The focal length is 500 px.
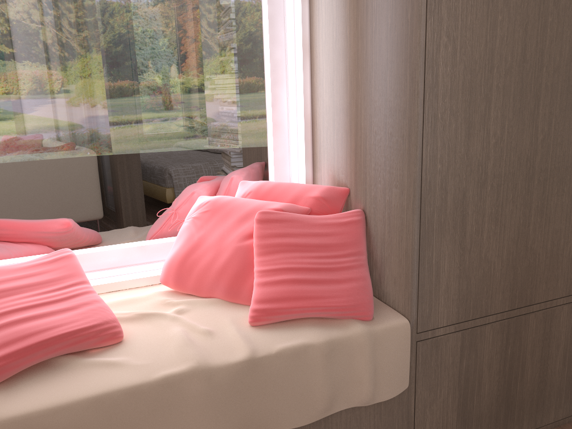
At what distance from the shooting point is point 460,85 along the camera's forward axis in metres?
1.28

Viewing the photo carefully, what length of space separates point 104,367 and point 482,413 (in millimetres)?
1136

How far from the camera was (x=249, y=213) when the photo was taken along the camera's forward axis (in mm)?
1586

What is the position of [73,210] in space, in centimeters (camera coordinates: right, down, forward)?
(-70, -1, 167)

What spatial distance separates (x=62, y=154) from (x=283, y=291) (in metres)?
0.86

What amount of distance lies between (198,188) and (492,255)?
1.00 metres

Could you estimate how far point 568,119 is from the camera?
1454 mm

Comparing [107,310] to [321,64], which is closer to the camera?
[107,310]

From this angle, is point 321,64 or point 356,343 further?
point 321,64

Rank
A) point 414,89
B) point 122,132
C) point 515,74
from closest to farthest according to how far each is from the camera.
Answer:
1. point 414,89
2. point 515,74
3. point 122,132

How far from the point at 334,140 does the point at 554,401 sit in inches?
44.9

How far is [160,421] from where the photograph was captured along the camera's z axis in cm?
114

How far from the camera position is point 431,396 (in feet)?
4.82

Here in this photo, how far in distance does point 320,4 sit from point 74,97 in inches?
33.1

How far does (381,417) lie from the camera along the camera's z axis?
141cm

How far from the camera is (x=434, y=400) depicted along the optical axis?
148 centimetres

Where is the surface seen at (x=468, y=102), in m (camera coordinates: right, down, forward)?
(0.47, -0.29, 1.31)

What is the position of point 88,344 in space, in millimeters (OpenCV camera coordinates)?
(-481, 317, 1229)

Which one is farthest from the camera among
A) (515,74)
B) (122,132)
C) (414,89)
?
(122,132)

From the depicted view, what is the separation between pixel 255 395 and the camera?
1.22 metres

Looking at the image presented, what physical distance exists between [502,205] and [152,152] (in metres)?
1.12

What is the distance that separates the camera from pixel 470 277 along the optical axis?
4.70 ft
